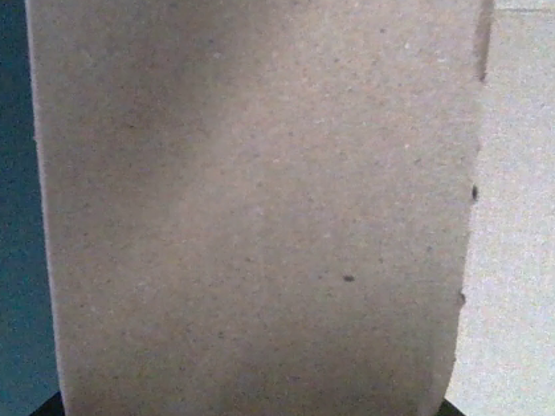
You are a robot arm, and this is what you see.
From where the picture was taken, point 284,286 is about 0.07 metres away.
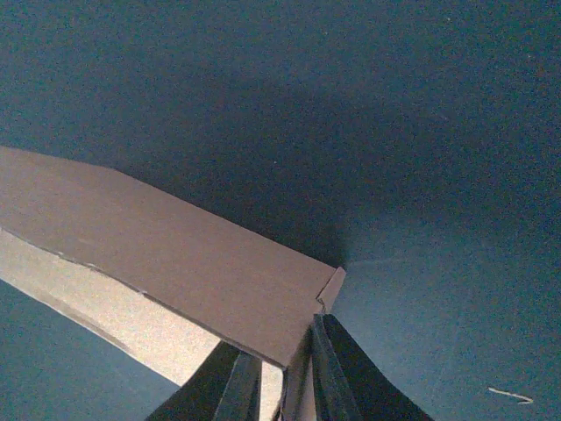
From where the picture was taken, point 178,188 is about 0.23 metres away.
